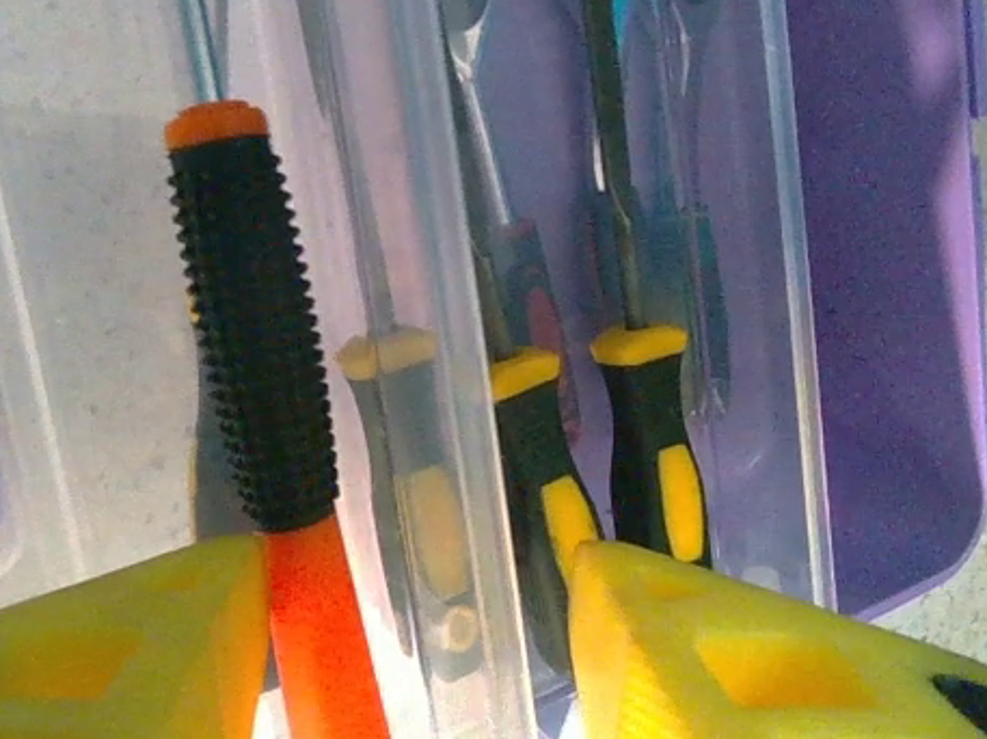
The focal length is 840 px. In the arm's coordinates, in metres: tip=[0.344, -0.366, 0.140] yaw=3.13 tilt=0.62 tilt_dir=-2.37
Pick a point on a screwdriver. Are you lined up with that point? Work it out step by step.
Screwdriver: at (657, 482)
Where the gripper would land if it went straight down: (190, 392)
Offset right in the image ≈ 0.067 m
Offset up in the image ≈ -0.008 m
Image right, in the arm's axes = (cos(yaw), sin(yaw)) = (cos(3.13), sin(3.13)) = (-1.000, 0.012)
Image up, in the arm's axes = (-sin(yaw), cos(yaw)) = (-0.012, -1.000)
Move = offset right × image right + offset up × image up = 0.067 × (-1.000, 0.012) + (-0.008) × (-0.012, -1.000) = (-0.067, 0.009) m
Goal = tip + move = (0.344, -0.366) + (-0.067, 0.009) = (0.277, -0.357) m
Length of the move = √((-0.067)² + 0.009²) = 0.068 m
Lined up (within 0.02 m)? 0.068 ≥ 0.02, so no
